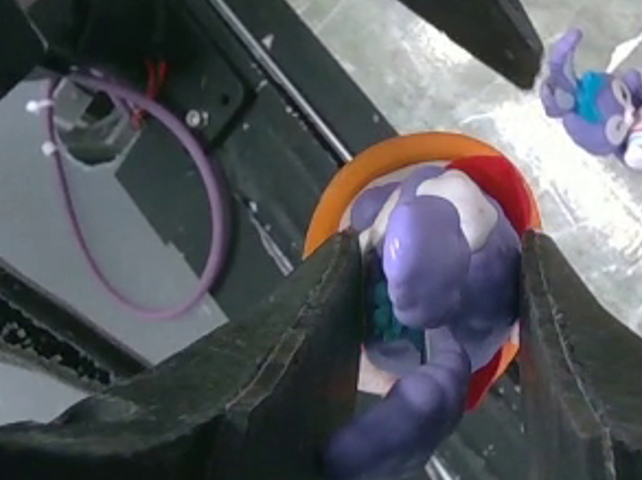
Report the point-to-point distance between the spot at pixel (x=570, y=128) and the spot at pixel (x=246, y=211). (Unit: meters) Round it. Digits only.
0.23
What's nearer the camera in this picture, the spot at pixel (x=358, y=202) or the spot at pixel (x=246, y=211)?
spot at pixel (x=358, y=202)
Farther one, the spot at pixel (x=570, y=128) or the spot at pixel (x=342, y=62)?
spot at pixel (x=342, y=62)
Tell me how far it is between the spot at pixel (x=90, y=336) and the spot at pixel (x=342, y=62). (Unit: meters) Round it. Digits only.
0.37
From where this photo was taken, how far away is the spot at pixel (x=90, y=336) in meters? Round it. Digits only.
0.14
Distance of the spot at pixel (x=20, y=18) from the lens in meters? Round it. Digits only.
0.16
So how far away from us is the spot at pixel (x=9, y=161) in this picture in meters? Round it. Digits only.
0.65
